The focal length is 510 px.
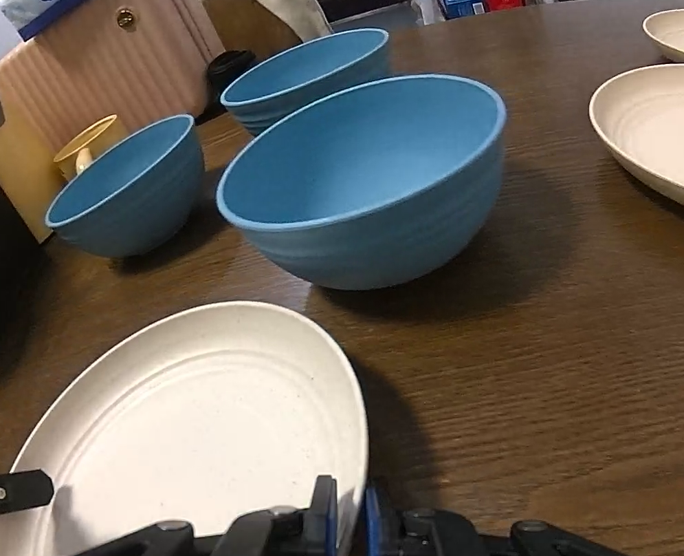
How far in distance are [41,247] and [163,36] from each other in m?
0.301

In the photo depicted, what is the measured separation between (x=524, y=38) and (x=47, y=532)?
61.3 centimetres

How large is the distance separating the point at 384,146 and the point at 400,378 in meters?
0.157

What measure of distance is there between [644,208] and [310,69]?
1.104ft

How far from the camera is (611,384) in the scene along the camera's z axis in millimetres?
183

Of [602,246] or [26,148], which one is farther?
[26,148]

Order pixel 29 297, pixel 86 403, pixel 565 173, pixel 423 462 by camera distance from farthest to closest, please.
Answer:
pixel 29 297
pixel 565 173
pixel 86 403
pixel 423 462

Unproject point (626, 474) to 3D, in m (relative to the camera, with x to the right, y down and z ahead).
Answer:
(0.103, 0.067, 0.154)

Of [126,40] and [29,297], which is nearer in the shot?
[29,297]

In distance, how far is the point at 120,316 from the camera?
358 millimetres

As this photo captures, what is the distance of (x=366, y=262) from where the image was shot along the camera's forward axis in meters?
0.218

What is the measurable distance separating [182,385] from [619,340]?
0.649ft

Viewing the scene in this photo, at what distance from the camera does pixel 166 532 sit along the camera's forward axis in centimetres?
8.0

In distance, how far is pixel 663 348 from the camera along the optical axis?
18.5cm

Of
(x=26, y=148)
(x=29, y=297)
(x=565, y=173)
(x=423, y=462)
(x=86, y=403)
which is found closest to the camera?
(x=423, y=462)

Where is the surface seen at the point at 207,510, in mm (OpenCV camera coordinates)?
(-52, 86, 174)

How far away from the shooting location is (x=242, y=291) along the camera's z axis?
320mm

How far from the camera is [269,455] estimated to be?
7.14 inches

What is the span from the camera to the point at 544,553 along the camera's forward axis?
0.231 feet

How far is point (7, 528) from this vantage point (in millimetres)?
173

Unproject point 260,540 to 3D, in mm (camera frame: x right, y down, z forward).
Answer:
(-14, 45, 79)

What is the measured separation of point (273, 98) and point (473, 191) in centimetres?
20.6

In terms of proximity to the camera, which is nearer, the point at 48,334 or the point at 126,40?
the point at 48,334
